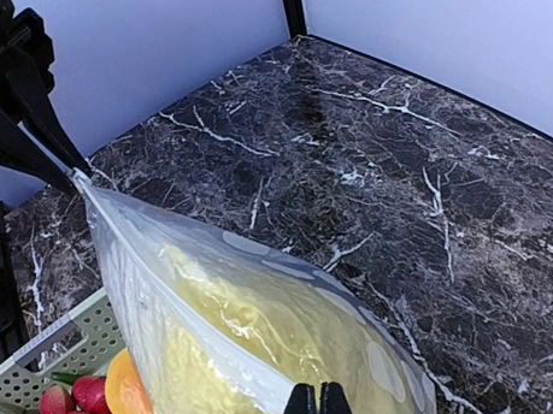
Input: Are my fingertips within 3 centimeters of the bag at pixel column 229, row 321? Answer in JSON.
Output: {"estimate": false}
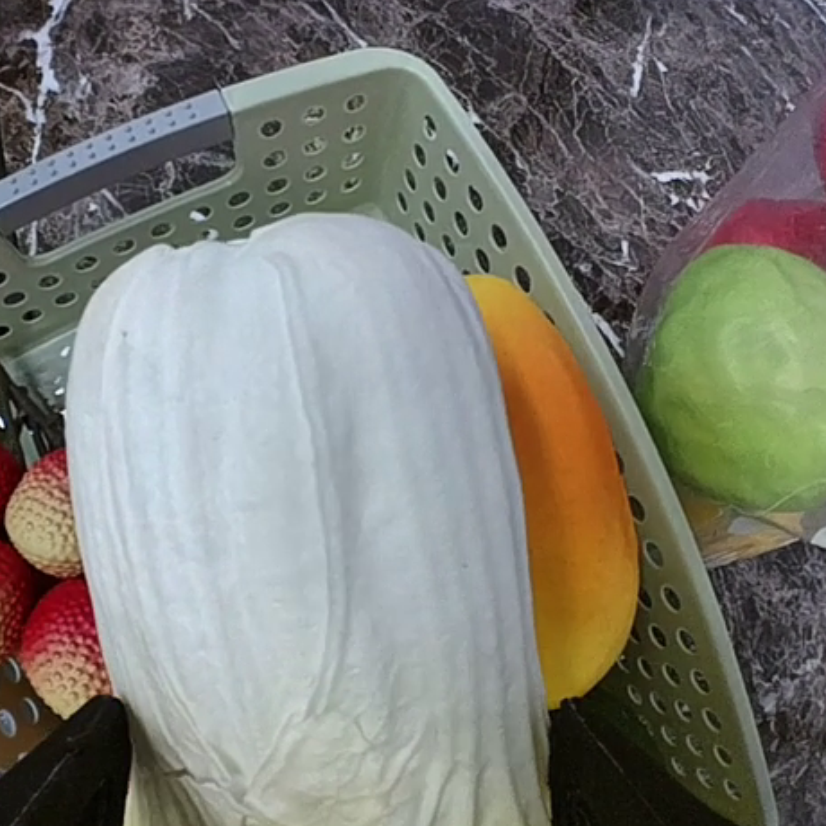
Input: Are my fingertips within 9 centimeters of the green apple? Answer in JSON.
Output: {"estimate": false}
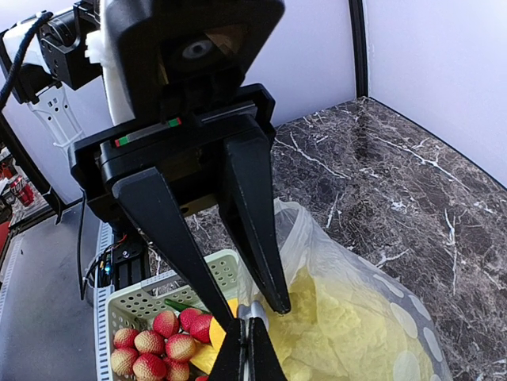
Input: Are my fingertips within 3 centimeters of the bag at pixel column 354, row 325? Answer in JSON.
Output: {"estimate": false}
